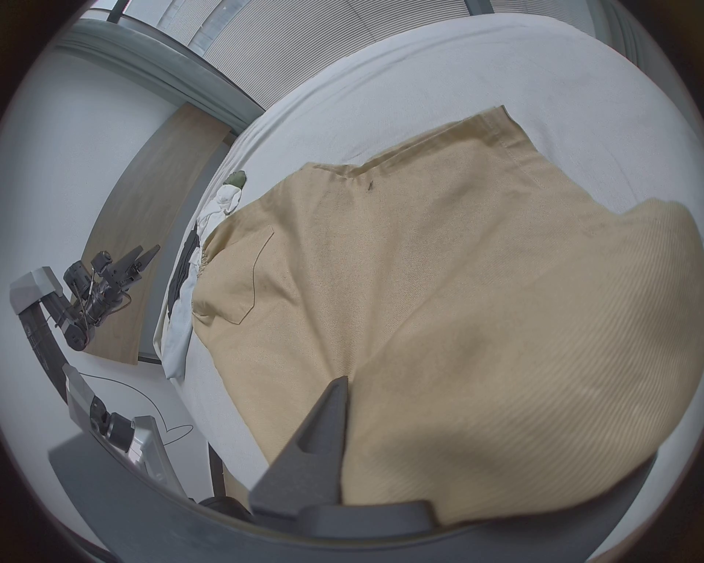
[request] Estimate the extra distance from the camera to the spot at pixel [413, 116] compared with the spot at pixel [325, 256]. Reply in plain English.
[reply] Looks like 3.7 centimeters.
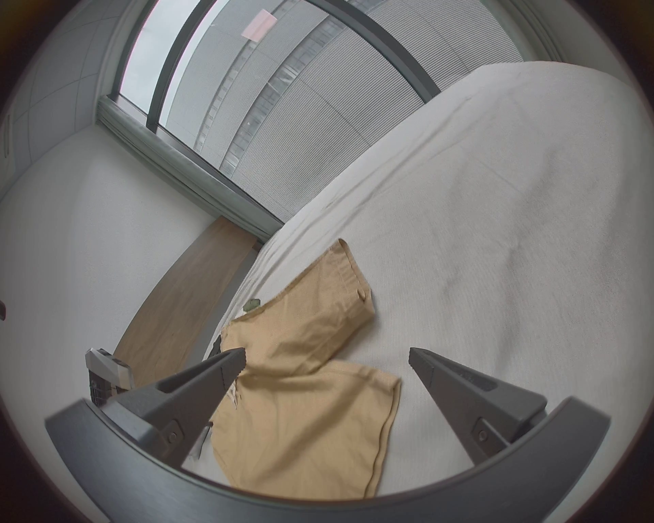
[request] Estimate the extra distance from the camera to the spot at pixel [191, 251] compared with the spot at pixel [484, 291]. Reply in plain English.
[reply] Looks like 95.4 centimeters.
